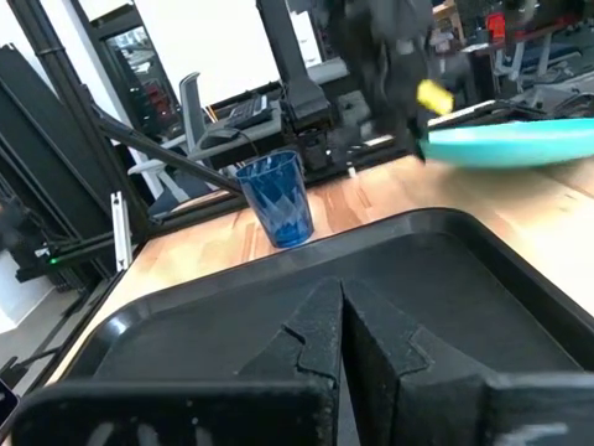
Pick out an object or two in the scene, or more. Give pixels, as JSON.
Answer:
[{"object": "plate", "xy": [532, 140]}]

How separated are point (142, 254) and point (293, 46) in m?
0.438

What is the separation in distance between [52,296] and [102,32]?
2118mm

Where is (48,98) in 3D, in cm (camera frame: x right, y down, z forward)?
(-173.0, -86.7, 279.8)

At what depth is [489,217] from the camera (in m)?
0.449

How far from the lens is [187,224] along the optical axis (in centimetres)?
76.7

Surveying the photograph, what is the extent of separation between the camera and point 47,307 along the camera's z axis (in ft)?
9.145

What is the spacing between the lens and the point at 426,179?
0.602 meters

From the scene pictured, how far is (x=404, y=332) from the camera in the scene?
72mm

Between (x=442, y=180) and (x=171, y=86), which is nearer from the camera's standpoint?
(x=442, y=180)

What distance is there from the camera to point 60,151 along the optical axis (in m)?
2.707

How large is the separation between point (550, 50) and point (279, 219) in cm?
348.2

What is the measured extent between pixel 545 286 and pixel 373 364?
0.285 metres

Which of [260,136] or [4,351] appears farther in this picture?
[4,351]

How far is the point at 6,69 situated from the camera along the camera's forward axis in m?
2.545

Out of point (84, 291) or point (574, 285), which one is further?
point (84, 291)

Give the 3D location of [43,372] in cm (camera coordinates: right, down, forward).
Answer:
(-29.1, 17.1, 46.0)

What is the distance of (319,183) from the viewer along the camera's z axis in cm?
74.0
